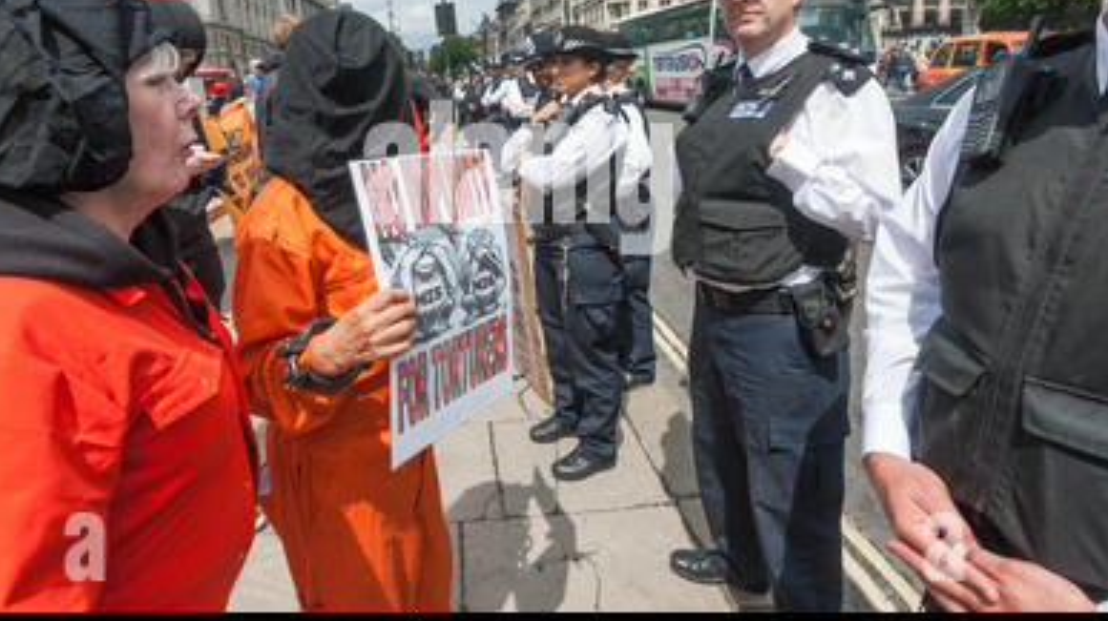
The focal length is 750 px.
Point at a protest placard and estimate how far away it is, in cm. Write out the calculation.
Position in the image: (445, 287)
Endpoints: (430, 155), (450, 427)
Span in the image = √((450 − 430)² + (427 − 155)²) = 273 px
Real span ≈ 54.7 cm
Distance = focal length × real span / span in the image = 750 × 54.7 / 273 = 150.3 cm
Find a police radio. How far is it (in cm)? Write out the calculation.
Position in the image: (997, 101)
Endpoints: (972, 161), (1037, 15)
Span in the image = √((1037 − 972)² + (161 − 15)²) = 160 px
Real span ≈ 24.0 cm
Distance = focal length × real span / span in the image = 750 × 24.0 / 160 = 112.5 cm
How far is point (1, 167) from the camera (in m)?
0.995
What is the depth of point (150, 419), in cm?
106.4
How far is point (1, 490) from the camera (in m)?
0.884
